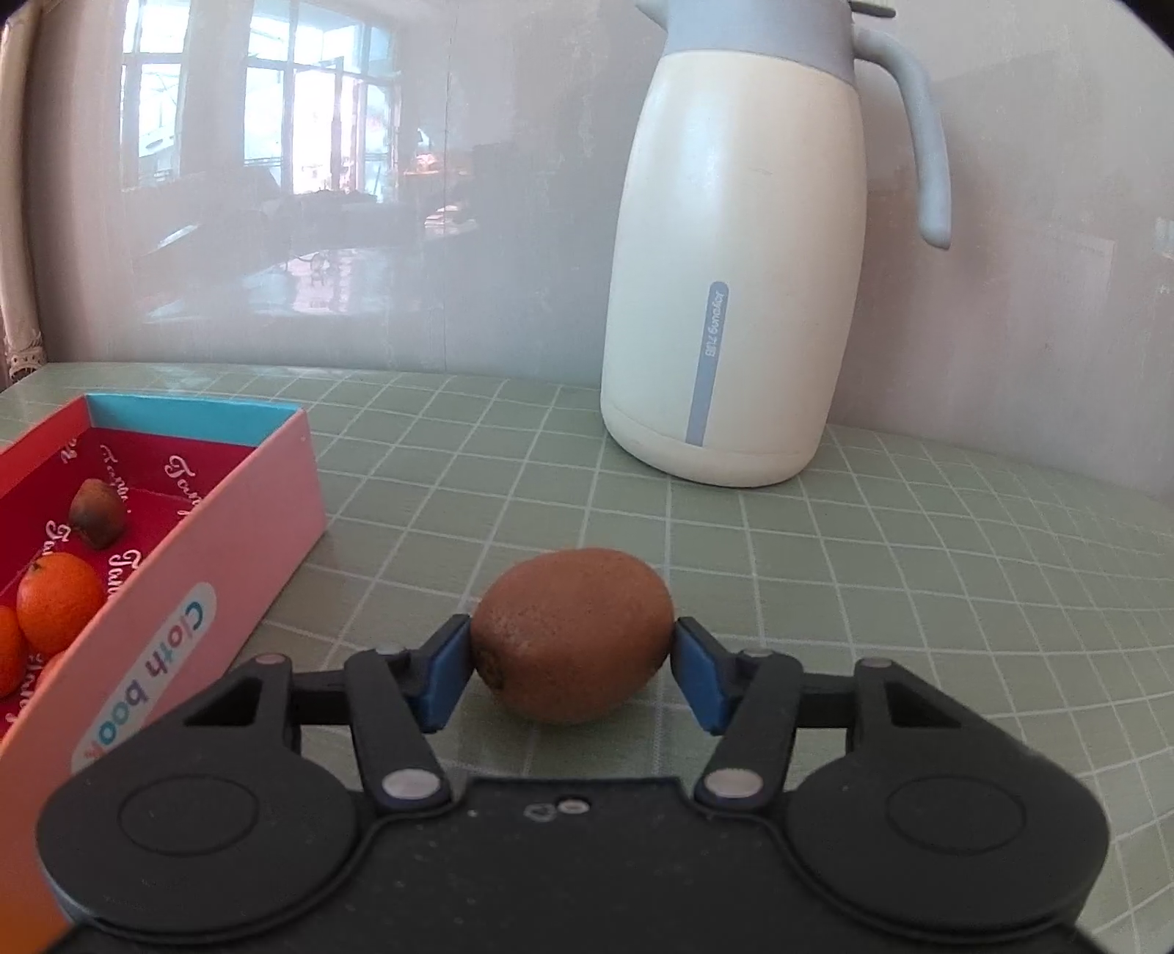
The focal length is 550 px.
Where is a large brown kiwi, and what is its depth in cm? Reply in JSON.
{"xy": [572, 630], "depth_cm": 11.9}
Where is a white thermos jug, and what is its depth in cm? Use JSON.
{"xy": [739, 236], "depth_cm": 20.5}
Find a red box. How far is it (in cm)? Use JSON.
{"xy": [185, 574], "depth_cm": 12.9}
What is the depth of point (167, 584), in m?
0.121
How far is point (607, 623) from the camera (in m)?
0.121
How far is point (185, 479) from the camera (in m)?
0.218
